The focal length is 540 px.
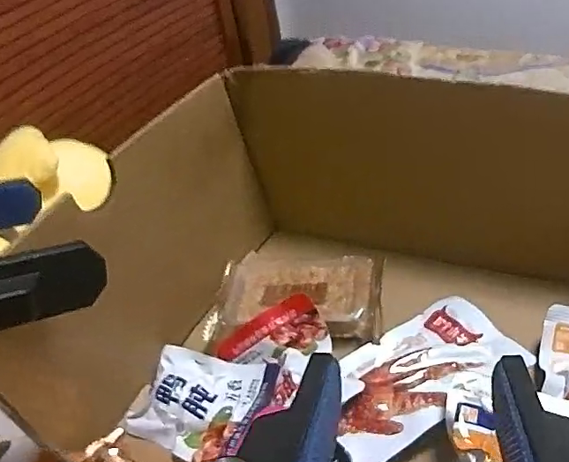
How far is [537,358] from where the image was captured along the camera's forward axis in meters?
0.260

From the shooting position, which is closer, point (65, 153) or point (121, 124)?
point (65, 153)

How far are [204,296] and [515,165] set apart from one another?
0.205 m

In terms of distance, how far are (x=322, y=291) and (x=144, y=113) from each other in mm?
885

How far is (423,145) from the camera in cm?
29.5

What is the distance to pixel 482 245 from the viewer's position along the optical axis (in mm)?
314

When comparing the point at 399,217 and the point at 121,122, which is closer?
the point at 399,217

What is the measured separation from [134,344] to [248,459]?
23.2 cm

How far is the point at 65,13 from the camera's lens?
0.868 m

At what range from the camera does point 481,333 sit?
0.885 feet

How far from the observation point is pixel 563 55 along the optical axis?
1781 mm

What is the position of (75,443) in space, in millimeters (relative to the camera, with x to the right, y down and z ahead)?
(-118, 111, 264)

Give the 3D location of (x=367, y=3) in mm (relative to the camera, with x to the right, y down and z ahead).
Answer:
(307, -936, 2075)

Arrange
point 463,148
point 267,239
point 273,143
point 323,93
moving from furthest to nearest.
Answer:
point 267,239 > point 273,143 > point 323,93 > point 463,148

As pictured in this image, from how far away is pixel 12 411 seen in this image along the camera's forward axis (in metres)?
0.230

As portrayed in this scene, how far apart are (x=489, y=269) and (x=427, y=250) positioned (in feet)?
0.137

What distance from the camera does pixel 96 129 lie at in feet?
3.255

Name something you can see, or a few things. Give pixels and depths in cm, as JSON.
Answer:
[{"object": "yellow plush toy", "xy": [50, 183], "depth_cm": 67.8}, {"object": "open cardboard box", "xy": [482, 166], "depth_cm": 28.2}]
